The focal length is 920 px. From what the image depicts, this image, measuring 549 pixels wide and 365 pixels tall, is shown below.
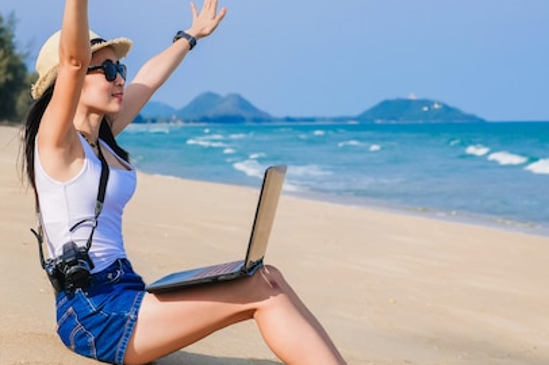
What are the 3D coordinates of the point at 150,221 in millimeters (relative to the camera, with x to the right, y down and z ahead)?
(-1411, 440, 10514)

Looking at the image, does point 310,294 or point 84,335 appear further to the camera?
point 310,294

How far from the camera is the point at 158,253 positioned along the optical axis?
784 cm

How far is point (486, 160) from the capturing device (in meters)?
44.0

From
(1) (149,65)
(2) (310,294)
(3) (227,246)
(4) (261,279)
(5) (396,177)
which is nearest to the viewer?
(4) (261,279)

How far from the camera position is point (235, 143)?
65.5 m

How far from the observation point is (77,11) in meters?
3.26

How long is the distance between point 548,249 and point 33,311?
9.27 m

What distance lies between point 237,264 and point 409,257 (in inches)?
271

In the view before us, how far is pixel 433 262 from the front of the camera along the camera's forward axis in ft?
33.2

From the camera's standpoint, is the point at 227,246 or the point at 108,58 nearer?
the point at 108,58

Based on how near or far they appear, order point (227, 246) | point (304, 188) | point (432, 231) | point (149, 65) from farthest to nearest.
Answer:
point (304, 188) > point (432, 231) > point (227, 246) > point (149, 65)

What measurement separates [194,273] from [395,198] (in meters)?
18.9

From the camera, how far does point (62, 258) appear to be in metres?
3.71

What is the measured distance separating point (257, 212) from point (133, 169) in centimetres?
78

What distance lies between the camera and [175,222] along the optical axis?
1081cm

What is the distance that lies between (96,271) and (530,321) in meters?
4.73

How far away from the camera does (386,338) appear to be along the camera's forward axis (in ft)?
19.3

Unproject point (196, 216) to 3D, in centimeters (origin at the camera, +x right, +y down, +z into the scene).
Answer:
(-102, 45, 1206)

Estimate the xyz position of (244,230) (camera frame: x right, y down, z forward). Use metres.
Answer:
(-0.38, 0.59, 11.36)

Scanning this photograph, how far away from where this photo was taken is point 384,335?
597 cm

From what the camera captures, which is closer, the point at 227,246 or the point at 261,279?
the point at 261,279

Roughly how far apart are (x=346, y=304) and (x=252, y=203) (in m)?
9.38
